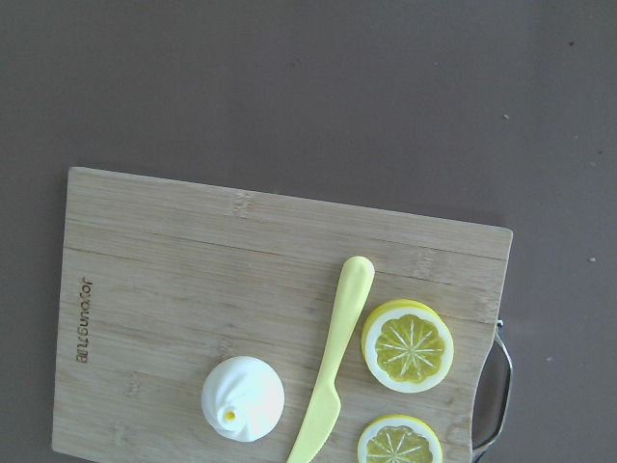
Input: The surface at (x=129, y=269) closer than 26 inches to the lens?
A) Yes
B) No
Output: A
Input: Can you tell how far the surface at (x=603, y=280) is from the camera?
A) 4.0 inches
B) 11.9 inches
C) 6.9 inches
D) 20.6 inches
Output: B
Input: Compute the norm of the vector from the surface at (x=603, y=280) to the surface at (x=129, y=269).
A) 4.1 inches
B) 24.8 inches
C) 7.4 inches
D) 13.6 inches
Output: D
